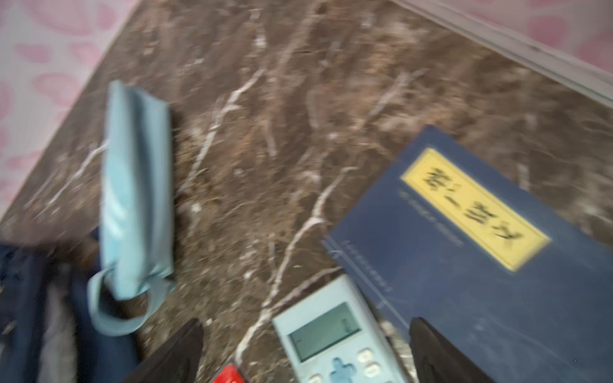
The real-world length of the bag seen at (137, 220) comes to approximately 25.4 centimeters.
